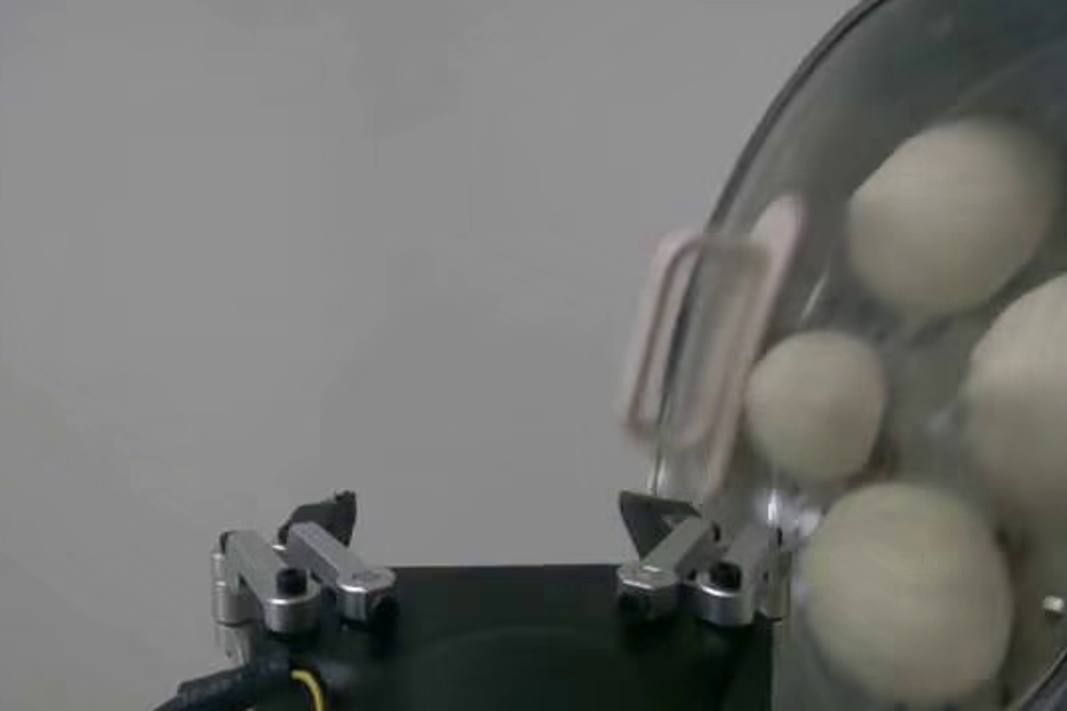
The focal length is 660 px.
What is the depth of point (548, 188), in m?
0.560
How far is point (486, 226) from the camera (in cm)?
56.5
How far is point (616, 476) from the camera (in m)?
0.584
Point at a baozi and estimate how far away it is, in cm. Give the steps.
Position in the image: (954, 208)
Opposite edges: (890, 155), (1013, 273)
Apparent span = √((1013 - 890)² + (273 - 155)²) = 170 px
Real span ≈ 6.4 cm
Depth = focal length × real span / apparent span = 660 × 6.4 / 170 = 24.8 cm
